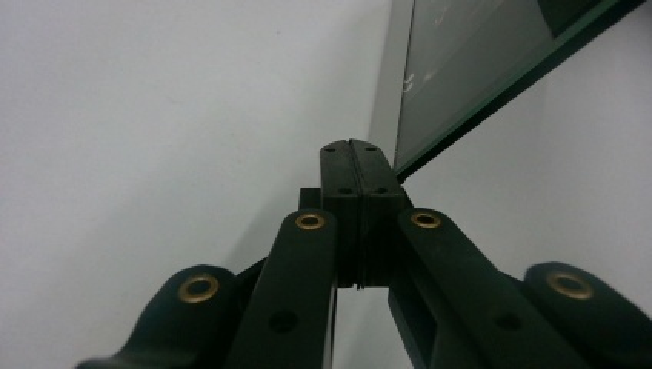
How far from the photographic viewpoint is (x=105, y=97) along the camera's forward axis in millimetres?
156

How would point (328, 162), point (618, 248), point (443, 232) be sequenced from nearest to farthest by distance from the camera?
point (443, 232)
point (328, 162)
point (618, 248)

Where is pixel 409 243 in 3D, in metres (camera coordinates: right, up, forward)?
(0.017, -0.012, 0.070)

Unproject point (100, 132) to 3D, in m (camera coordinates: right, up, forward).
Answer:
(-0.100, 0.023, 0.146)

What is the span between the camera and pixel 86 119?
0.488 ft

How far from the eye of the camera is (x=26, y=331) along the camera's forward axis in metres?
0.11

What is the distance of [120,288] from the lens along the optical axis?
117 millimetres

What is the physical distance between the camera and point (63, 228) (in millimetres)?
125

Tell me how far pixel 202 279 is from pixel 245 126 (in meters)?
0.11

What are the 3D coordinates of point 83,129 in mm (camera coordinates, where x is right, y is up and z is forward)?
(-107, 24, 146)

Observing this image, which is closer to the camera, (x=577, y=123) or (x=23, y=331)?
(x=23, y=331)

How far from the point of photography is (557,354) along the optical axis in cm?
4.5

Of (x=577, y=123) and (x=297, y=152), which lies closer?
(x=297, y=152)

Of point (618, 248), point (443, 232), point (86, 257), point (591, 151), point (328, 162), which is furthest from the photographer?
point (591, 151)

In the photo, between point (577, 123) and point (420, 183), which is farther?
point (577, 123)

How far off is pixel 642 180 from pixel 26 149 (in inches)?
11.59

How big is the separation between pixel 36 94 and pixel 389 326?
18.4cm

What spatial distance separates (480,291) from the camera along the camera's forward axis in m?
0.06

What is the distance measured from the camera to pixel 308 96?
172 millimetres

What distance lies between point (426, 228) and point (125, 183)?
0.12 m

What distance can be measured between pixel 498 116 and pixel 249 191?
141 millimetres

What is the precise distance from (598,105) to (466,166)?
0.11 metres

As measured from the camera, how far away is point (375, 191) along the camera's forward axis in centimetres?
8.3
